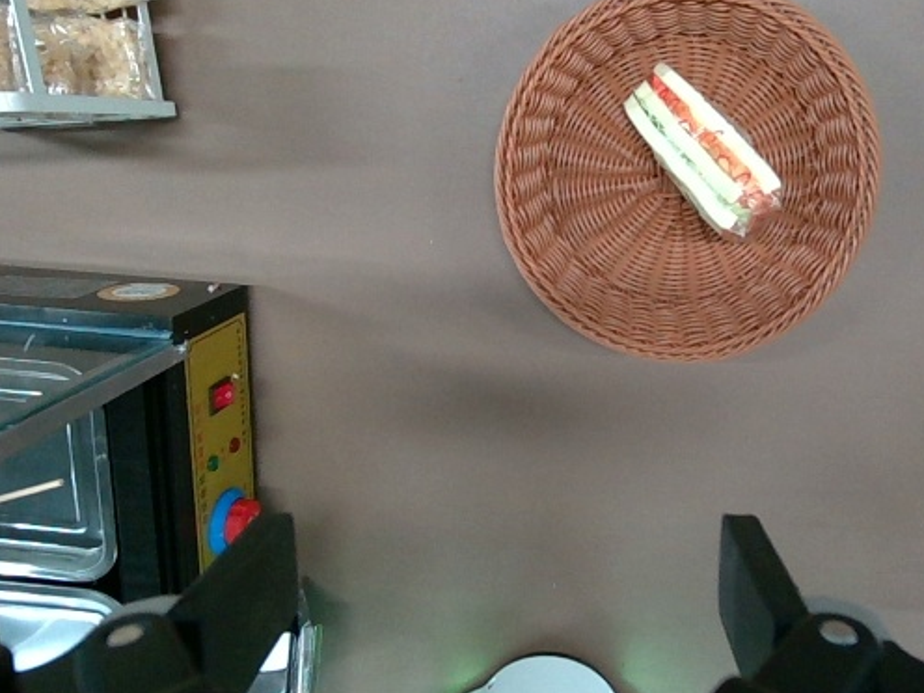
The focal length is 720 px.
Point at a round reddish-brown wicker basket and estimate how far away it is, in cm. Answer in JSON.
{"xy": [600, 250], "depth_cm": 61.4}
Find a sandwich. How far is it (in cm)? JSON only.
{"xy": [703, 148], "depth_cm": 51.2}
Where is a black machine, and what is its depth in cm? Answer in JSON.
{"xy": [190, 418], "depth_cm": 56.8}
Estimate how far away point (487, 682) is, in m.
0.730
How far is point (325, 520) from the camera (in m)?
0.711
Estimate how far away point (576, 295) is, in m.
0.599
